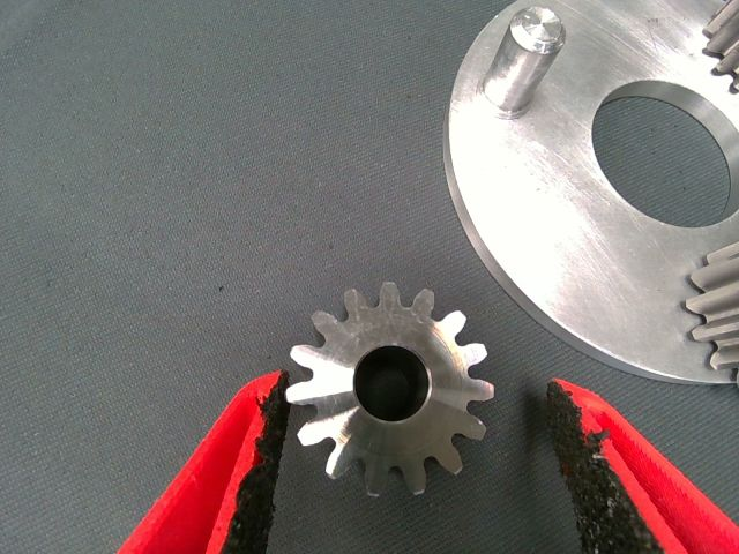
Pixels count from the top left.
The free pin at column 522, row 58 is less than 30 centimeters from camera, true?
yes
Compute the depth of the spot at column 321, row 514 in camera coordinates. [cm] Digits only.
10.2
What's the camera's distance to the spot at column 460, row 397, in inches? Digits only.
3.5
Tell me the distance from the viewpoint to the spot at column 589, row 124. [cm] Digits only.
13.4
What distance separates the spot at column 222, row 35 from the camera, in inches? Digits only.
5.5
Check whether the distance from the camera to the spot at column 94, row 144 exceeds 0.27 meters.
no
